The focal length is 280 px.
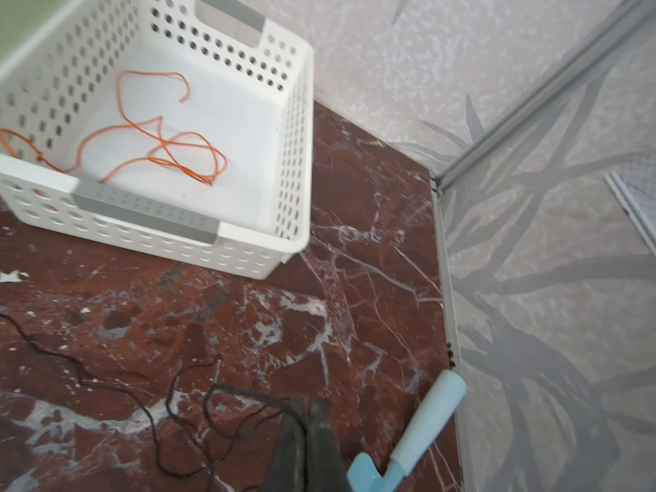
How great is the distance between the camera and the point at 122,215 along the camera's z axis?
0.515ft

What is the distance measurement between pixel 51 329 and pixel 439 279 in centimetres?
41.2

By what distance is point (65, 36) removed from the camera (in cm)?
19.3

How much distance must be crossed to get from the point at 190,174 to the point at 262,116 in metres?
0.145

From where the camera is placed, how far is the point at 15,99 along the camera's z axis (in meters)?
0.160

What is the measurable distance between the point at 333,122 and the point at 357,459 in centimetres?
41.7

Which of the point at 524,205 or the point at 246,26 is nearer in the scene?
the point at 246,26

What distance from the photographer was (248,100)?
37.0 cm

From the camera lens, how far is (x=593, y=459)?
0.270 meters

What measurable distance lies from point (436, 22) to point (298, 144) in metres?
0.295

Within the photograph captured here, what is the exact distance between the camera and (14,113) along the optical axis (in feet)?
0.528

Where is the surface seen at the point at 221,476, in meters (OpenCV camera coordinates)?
(-0.074, 0.149, 0.185)

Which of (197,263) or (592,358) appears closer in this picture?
(197,263)

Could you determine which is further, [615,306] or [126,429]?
[615,306]

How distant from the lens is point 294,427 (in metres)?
0.075

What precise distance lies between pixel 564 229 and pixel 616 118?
135 mm

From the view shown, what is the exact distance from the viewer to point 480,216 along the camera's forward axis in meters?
0.494

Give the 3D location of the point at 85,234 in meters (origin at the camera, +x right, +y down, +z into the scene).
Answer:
(-0.187, -0.008, 0.197)

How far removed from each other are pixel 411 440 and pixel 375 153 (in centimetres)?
37.4

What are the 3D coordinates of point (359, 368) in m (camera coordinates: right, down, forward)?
(0.030, 0.113, 0.277)

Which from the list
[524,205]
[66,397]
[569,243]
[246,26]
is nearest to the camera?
[66,397]

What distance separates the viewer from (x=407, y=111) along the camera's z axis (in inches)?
19.91

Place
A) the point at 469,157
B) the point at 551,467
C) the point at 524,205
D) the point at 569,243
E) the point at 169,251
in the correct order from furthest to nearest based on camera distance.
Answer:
1. the point at 469,157
2. the point at 524,205
3. the point at 569,243
4. the point at 551,467
5. the point at 169,251
